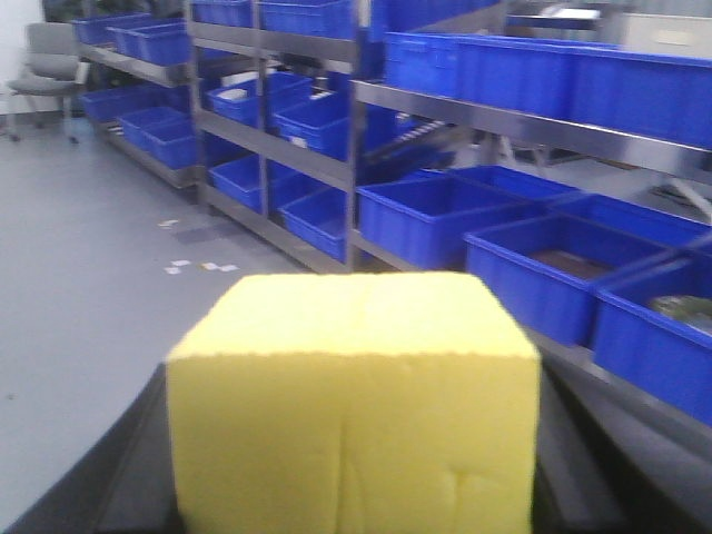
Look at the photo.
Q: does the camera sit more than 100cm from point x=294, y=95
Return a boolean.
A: true
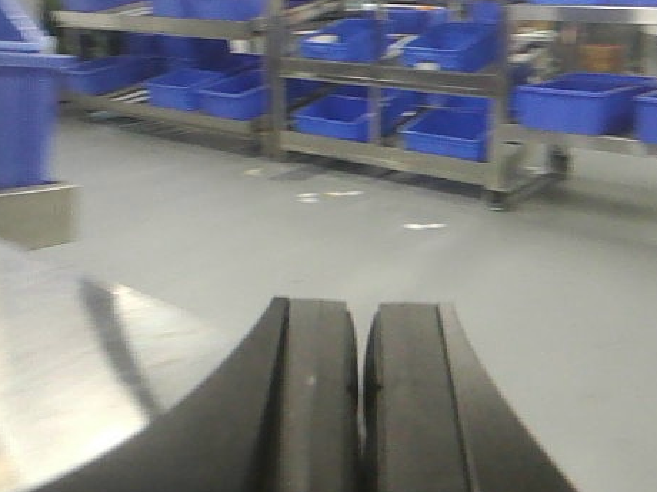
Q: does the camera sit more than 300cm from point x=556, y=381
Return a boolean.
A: false
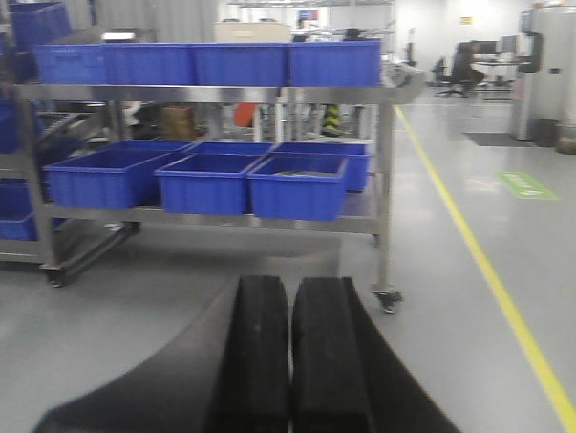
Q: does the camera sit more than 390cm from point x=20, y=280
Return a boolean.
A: false
